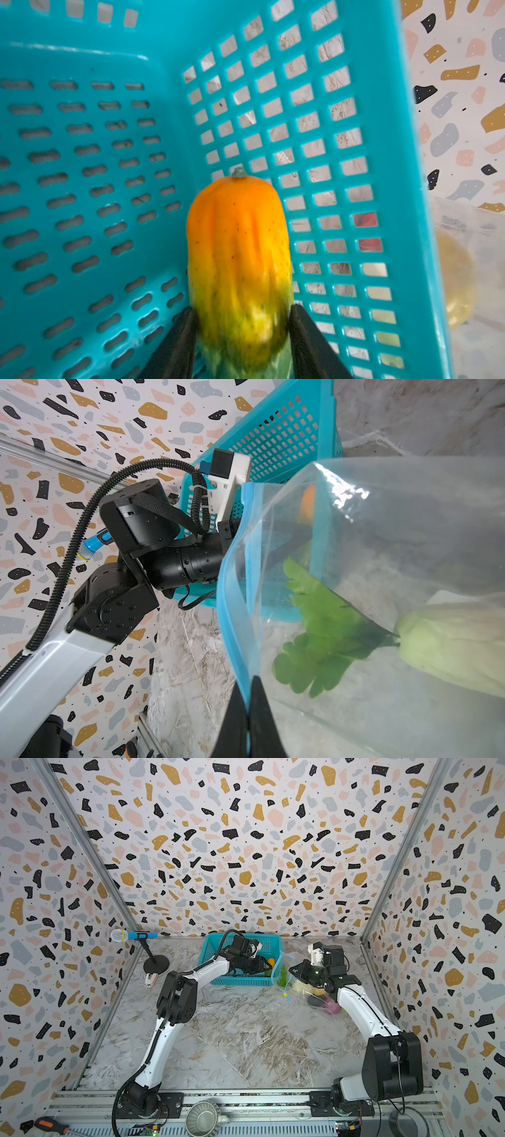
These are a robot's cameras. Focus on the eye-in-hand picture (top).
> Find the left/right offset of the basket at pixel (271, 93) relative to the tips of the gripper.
0.6 inches right.
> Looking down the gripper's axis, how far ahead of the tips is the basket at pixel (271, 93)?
Around 1.9 inches.
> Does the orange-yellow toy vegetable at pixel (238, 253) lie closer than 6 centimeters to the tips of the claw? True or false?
True.
